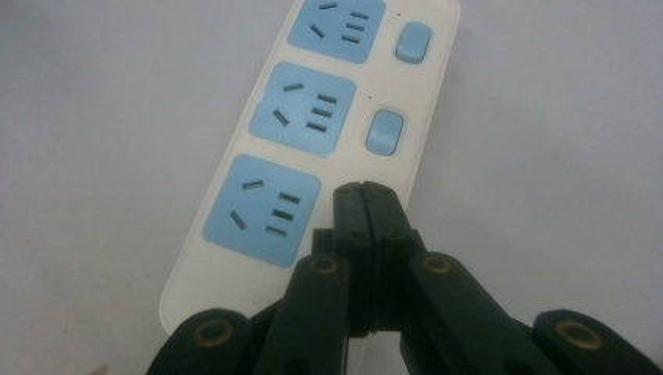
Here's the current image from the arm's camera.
**Question:** Point (213,171) and the power strip at (313,117): distance?
**Answer:** The distance is about 58 millimeters.

**Question:** So how far away from us is point (645,274) in this picture?
**Answer:** Looks like 143 millimeters.

